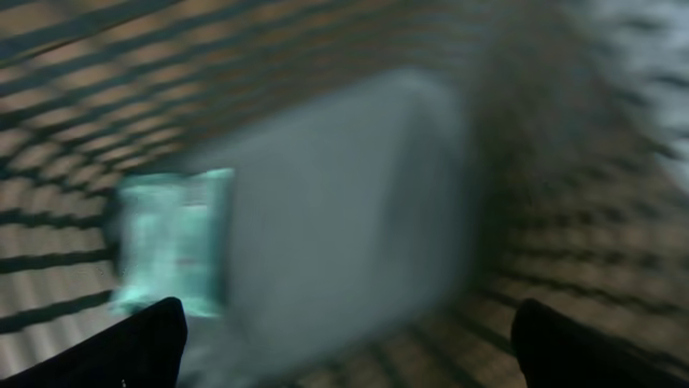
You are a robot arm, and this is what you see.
Looking down the gripper's axis, how far ahead of the tips is the green packet seen at [173, 204]?
0.197 m

Is the green packet seen at [173, 204] on the left or right of the gripper as seen in the photo?
Left

